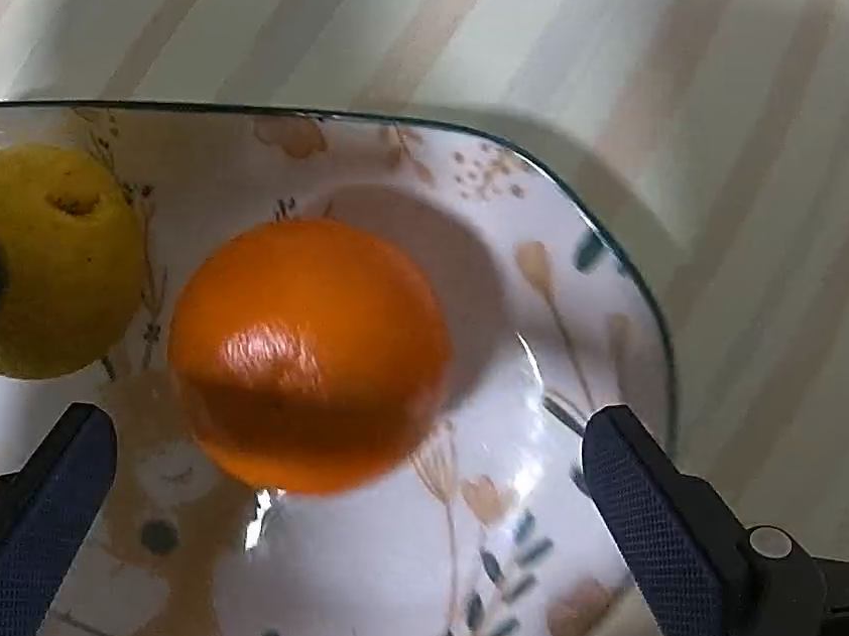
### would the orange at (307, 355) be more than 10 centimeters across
no

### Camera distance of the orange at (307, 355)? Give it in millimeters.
115 millimeters

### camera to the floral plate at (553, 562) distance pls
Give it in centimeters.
13.7 centimeters

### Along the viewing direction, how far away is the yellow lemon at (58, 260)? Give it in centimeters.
13.1 centimeters

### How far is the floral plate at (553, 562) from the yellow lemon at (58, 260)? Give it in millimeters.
141 millimeters

